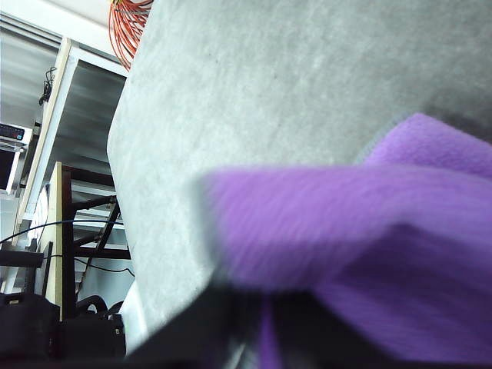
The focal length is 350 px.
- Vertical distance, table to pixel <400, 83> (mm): 0
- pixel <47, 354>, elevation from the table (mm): 76
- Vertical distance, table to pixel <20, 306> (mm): 104
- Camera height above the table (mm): 141
